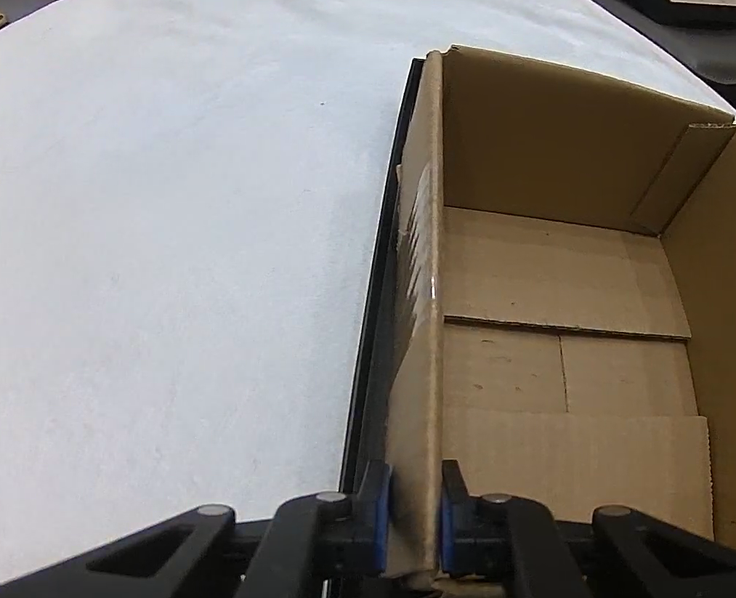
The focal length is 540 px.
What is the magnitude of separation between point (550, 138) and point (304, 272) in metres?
0.130

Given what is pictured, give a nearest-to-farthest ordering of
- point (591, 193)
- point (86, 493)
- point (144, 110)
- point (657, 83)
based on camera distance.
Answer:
1. point (86, 493)
2. point (591, 193)
3. point (144, 110)
4. point (657, 83)

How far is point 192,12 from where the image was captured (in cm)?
40.9

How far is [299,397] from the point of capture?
22.3 centimetres

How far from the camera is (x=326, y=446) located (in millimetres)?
211

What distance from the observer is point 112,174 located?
296 millimetres

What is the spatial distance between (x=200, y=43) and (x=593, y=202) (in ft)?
1.030

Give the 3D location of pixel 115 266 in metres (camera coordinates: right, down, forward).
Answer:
(-0.130, -0.019, 0.258)

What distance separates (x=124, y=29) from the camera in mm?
398

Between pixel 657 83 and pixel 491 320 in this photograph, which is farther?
pixel 657 83

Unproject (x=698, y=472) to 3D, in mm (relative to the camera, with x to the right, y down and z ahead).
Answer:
(143, 73, 194)

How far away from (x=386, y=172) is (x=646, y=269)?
0.150m

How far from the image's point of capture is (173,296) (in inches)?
9.80

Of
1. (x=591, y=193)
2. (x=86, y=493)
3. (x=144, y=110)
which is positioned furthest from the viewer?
(x=144, y=110)

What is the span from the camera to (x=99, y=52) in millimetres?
377

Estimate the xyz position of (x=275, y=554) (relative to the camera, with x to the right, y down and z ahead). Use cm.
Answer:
(-1.5, 3.9, 7.6)

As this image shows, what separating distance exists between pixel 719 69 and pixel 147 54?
564mm

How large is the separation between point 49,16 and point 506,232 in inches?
19.75

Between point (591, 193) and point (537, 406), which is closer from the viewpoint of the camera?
point (537, 406)

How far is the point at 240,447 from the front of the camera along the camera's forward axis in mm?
210

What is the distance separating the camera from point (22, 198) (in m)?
0.287

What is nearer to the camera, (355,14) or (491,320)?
(491,320)

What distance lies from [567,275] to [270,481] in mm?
163
